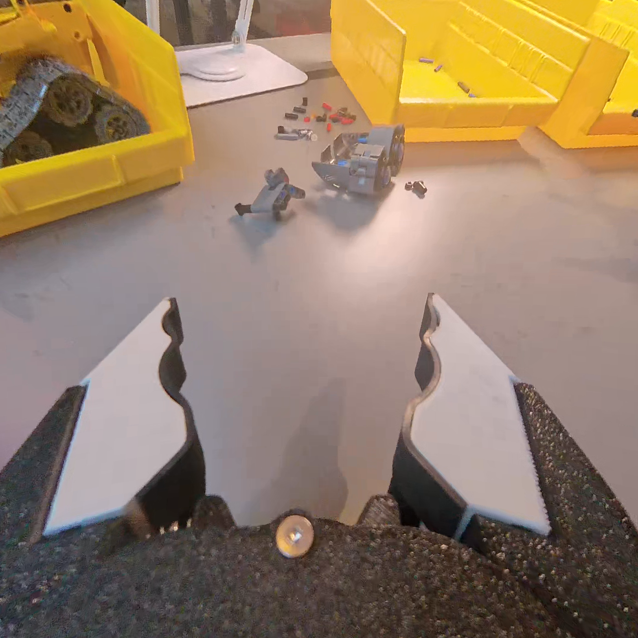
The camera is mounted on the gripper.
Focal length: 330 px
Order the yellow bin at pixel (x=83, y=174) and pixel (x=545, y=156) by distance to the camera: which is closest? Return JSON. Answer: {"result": "yellow bin at pixel (x=83, y=174)"}
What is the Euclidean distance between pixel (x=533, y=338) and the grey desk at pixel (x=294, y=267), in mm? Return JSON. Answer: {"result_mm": 189}
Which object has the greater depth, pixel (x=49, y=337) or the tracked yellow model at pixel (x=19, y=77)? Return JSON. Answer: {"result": "tracked yellow model at pixel (x=19, y=77)"}
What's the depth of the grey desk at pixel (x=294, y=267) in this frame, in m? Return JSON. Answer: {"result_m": 0.267}
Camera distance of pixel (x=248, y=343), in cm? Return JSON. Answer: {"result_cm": 22.0}
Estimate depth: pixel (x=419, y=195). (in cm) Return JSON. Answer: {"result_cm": 34.9}
